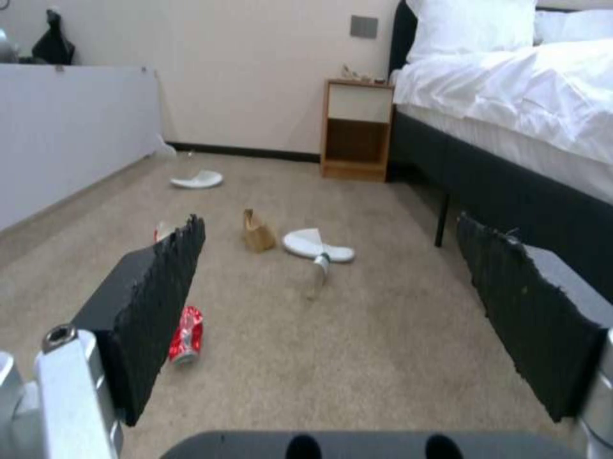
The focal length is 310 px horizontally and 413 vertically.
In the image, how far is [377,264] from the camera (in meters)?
1.107

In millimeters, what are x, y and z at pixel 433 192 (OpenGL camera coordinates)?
(736, 163, -1818)

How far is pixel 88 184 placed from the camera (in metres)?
1.437

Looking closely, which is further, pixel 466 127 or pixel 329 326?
pixel 466 127

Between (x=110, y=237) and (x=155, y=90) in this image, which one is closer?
(x=110, y=237)

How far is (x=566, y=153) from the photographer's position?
63.8 cm

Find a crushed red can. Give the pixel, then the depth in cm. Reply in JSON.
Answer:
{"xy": [186, 334], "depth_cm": 67.4}

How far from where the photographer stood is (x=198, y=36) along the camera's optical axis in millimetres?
2004

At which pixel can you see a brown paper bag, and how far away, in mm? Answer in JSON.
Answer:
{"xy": [258, 232], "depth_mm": 1085}

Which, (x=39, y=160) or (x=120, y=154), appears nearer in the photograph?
(x=39, y=160)

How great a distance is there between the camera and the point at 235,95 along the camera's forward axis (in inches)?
82.73

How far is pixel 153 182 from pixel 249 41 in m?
0.941

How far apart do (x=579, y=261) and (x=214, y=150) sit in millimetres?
2032

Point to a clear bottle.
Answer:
(317,275)

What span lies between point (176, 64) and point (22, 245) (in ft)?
4.425

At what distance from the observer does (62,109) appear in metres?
1.272

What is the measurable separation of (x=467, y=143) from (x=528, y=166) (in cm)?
29.6

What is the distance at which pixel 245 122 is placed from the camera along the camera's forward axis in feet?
7.032

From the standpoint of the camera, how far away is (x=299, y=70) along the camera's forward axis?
206.6 cm

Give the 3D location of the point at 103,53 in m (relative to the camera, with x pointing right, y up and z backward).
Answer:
(-1.348, 0.873, -2.029)
